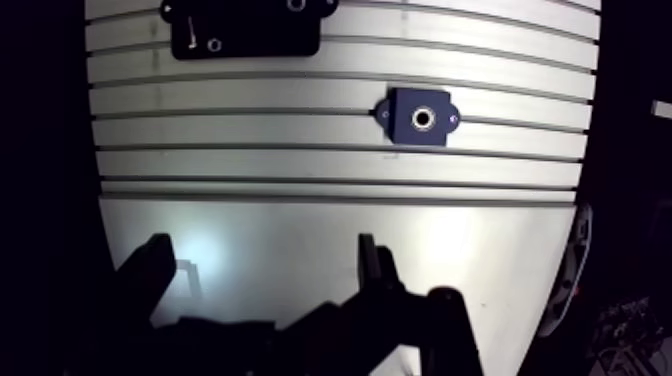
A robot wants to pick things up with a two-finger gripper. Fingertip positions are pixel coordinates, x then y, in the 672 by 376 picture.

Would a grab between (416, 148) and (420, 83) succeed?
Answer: Yes

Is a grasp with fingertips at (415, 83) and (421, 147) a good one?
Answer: Yes

